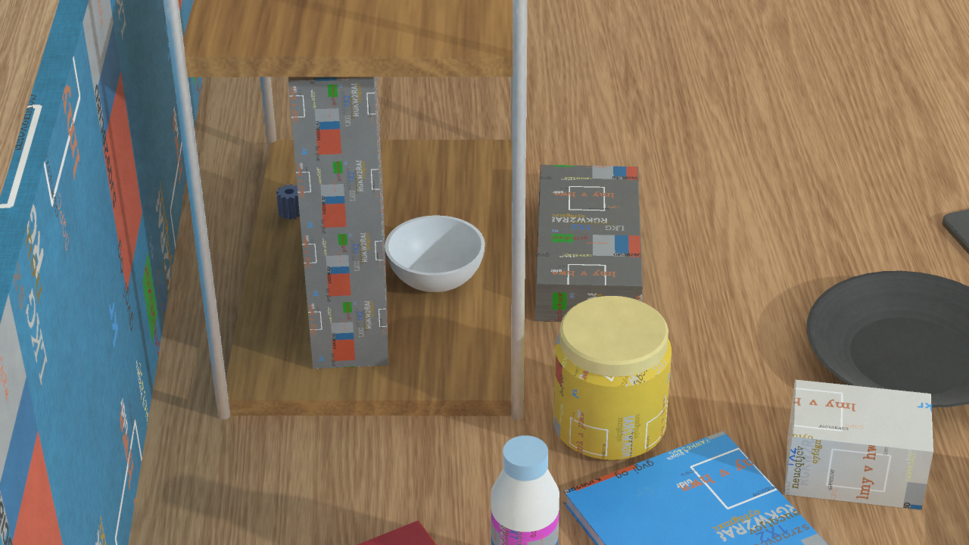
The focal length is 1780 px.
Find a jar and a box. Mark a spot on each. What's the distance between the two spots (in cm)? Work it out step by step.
Jar: pixel (612, 378), depth ≈ 130.8 cm
Box: pixel (587, 237), depth ≈ 151.8 cm
Gap in the image plane ≈ 10.8 cm
Depth gap = 151.8 - 130.8 = 21.0 cm
Straight-line distance = √(gap in the image plane² + depth gap²) = √(10.8² + 21.0²) = 23.6 cm
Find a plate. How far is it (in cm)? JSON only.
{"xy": [895, 334], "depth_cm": 147.1}
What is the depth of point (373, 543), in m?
1.253
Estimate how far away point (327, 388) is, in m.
1.404
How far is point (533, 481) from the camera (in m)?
1.181
